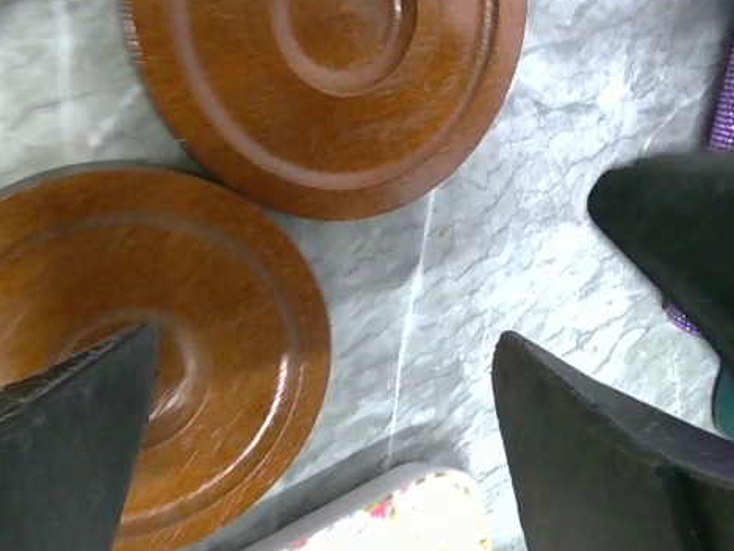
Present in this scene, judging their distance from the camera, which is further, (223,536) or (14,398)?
(223,536)

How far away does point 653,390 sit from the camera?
11.07 inches

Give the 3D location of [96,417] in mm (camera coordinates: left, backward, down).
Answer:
(51, -113, 27)

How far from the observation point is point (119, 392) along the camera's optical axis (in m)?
0.125

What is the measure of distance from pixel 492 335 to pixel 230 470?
0.336ft

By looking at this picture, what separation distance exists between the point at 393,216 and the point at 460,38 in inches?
2.14

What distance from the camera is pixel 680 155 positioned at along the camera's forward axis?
98 millimetres

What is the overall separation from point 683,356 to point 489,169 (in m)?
0.152

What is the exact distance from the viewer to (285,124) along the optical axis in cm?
15.4

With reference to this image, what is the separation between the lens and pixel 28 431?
89 mm

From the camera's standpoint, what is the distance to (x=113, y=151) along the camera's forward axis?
0.476 feet

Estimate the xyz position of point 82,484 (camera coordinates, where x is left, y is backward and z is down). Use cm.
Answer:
(5.1, -10.8, 3.7)

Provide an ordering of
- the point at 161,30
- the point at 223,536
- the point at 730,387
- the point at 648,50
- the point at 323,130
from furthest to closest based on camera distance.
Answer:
the point at 730,387 > the point at 648,50 > the point at 223,536 > the point at 323,130 > the point at 161,30

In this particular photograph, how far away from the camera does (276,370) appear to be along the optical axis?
0.173 meters

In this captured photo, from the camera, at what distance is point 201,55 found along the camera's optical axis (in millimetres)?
140

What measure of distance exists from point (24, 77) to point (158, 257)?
49mm

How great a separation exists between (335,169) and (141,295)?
2.33 inches

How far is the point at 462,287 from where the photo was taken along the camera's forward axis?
209 mm

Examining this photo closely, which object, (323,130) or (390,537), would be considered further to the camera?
(390,537)

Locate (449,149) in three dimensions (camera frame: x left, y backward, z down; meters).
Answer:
(-0.024, -0.177, -0.036)

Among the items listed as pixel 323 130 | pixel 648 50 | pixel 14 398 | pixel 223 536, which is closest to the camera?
pixel 14 398

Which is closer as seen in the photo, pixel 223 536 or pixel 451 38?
pixel 451 38

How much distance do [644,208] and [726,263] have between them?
1.5cm
